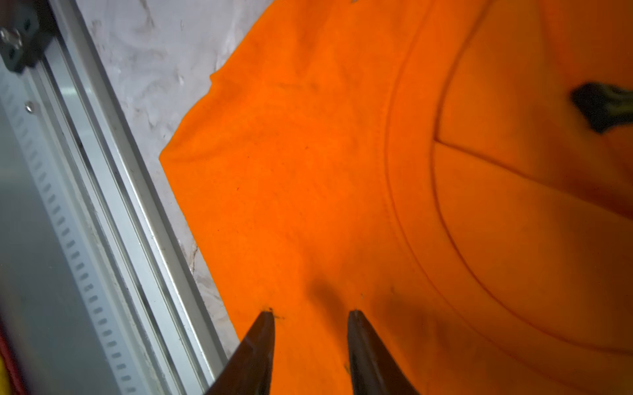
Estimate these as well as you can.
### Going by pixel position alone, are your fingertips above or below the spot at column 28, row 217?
below

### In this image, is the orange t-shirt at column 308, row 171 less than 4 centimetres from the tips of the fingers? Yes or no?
no

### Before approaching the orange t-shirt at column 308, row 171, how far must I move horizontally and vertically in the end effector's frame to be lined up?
0.3 centimetres left, then 4.7 centimetres up

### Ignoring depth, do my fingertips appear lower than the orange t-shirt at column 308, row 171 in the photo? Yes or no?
yes

